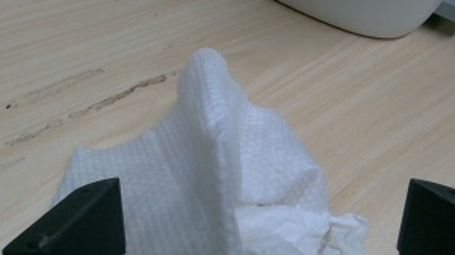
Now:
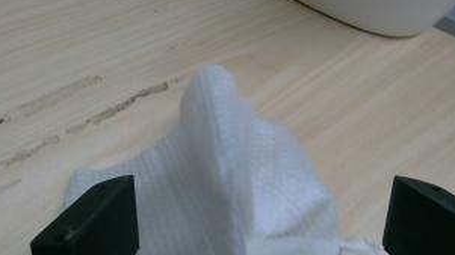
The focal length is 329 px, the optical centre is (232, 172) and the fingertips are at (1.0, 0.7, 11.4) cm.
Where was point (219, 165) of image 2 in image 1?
[212, 138]
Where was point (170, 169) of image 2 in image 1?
[166, 146]
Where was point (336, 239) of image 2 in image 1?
[325, 212]
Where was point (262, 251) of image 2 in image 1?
[252, 217]
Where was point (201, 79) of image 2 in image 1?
[195, 58]
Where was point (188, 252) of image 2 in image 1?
[181, 214]
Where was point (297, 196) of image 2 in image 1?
[284, 167]
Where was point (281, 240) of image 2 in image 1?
[271, 208]
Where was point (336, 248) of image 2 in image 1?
[326, 221]
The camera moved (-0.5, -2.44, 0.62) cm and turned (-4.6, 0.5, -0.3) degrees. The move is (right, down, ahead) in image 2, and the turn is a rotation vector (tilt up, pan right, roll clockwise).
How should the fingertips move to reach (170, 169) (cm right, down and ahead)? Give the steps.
Same point in image 1: (166, 146)
Lens distortion: small
Corrected for the turn = (166, 146) rotated by (4.6, -0.5, 0.3) degrees = (163, 119)
Shift in y = 119 − 169 = -50 px
Pixels from centre = 119 − 172 = -53 px
Depth = (focal length × move down − pixels from centre × move ahead) ÷ shift = (329 × (-2.44) − (-53) × 0.62) ÷ (-50) = (-802.76 − (-32.86)) ÷ (-50) = -769.9 ÷ (-50) = 15.4 cm
Right of the camera = (x − centre x) × depth ÷ focal length = (170 − 232) × 15.4 ÷ 329 = -2.9 cm
Down from the camera = (y − centre y) × depth ÷ focal length = (169 − 172) × 15.4 ÷ 329 = -0.1 cm
From the fingertips = (right, down, depth) − fingertips = (-2.9, -0.1, 15.4) − (1.0, 0.7, 11.4) = (-3.9, -0.8, 4.0) cm
Between the fingers? no
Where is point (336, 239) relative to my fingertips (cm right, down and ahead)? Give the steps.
Same point in image 1: (325, 212)
Lens distortion: small
Corrected for the turn = (325, 212) rotated by (4.6, -0.5, 0.3) degrees = (321, 186)
Shift in y = 186 − 239 = -53 px
Pixels from centre = 186 − 172 = 14 px
Depth = (focal length × move down − pixels from centre × move ahead) ÷ shift = (329 × (-2.44) − 14 × 0.62) ÷ (-53) = (-802.76 − 8.68) ÷ (-53) = -811.44 ÷ (-53) = 15.3 cm
Right of the camera = (x − centre x) × depth ÷ focal length = (336 − 232) × 15.3 ÷ 329 = 4.8 cm
Down from the camera = (y − centre y) × depth ÷ focal length = (239 − 172) × 15.3 ÷ 329 = 3.1 cm
From the fingertips = (right, down, depth) − fingertips = (4.8, 3.1, 15.3) − (1.0, 0.7, 11.4) = (3.8, 2.4, 3.9) cm
Between the fingers? no
